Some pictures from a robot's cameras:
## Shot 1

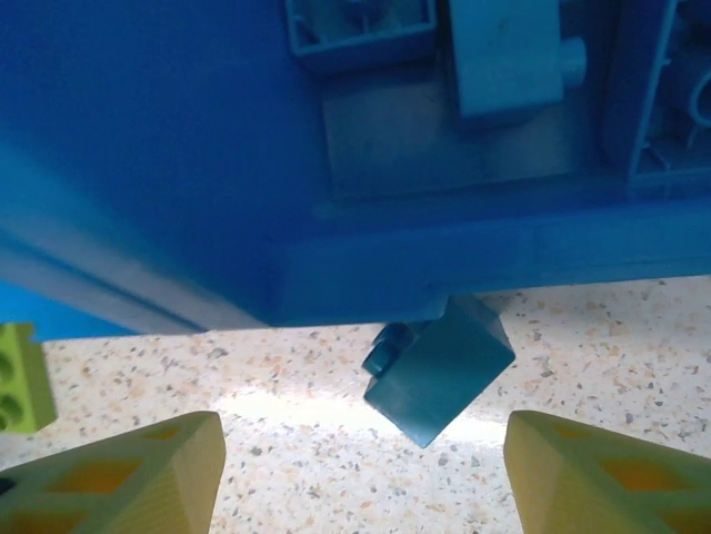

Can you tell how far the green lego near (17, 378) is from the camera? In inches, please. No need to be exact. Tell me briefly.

Depth: 6 inches.

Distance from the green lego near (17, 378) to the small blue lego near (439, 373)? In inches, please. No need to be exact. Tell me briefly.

6 inches or so.

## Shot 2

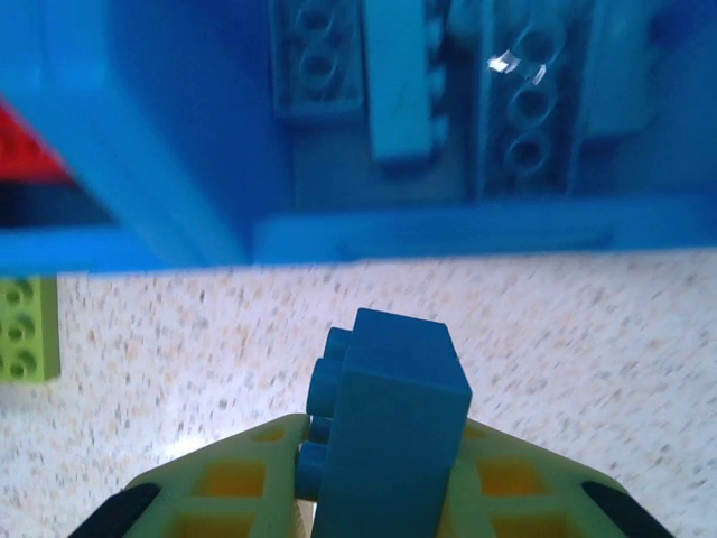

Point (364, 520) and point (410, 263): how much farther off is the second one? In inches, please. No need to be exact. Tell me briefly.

My estimate is 4 inches.

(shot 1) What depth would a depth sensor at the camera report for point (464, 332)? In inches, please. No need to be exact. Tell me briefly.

Looks like 4 inches.

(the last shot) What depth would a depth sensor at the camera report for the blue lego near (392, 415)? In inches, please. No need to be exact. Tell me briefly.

It's roughly 3 inches from the lens.

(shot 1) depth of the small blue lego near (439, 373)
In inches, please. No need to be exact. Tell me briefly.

4 inches from the camera.

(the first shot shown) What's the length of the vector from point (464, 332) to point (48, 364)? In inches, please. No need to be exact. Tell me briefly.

Looks like 6 inches.

